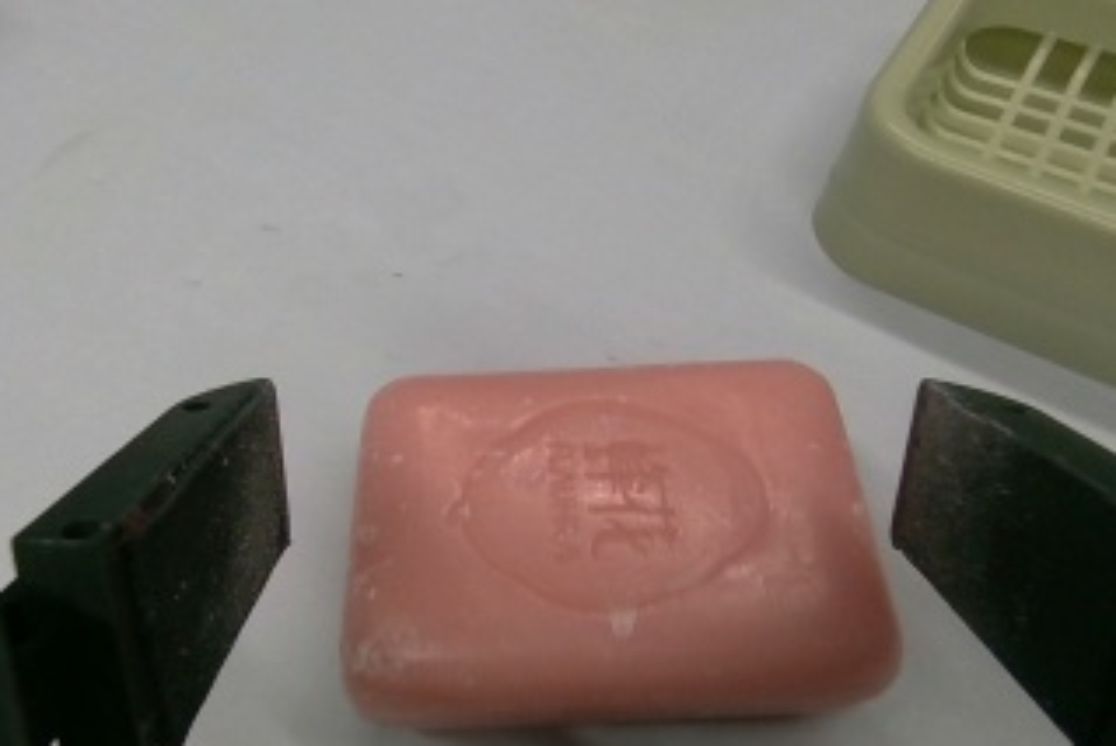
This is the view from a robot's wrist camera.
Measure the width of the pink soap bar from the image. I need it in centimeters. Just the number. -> 5.1
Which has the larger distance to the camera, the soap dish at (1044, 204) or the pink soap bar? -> soap dish
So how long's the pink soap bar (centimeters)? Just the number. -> 7.5
